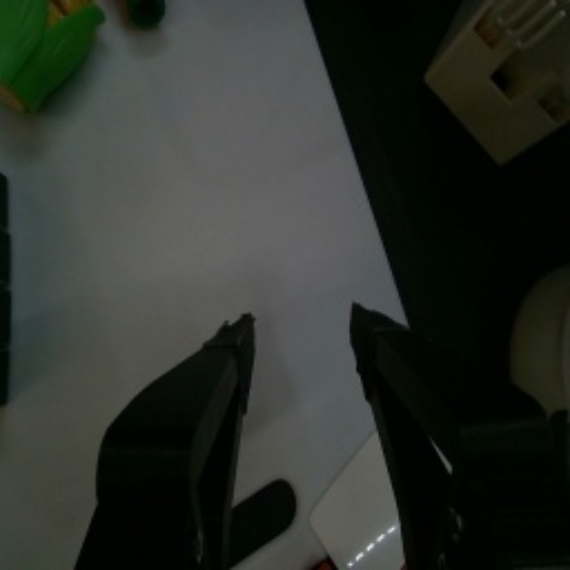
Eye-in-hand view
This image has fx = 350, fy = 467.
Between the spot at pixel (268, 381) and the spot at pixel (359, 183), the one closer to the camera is the spot at pixel (268, 381).
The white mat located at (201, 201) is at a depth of 20.0 cm.
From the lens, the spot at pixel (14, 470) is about 16.3 cm away.
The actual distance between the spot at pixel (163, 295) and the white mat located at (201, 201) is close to 4.5 cm.
